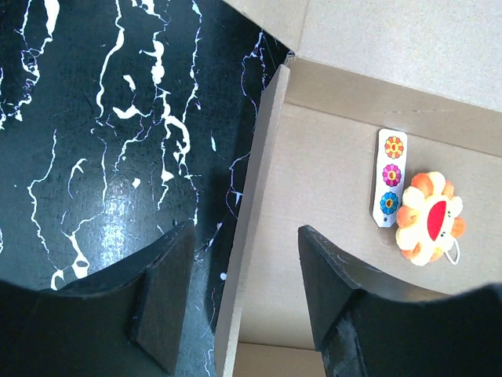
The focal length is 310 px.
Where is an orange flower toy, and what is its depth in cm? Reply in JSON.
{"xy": [431, 225], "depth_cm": 21.9}
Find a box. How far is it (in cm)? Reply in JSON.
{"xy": [412, 67], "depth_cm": 16.9}
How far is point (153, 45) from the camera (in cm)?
20.6
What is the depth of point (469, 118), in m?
0.195
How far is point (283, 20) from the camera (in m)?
0.154
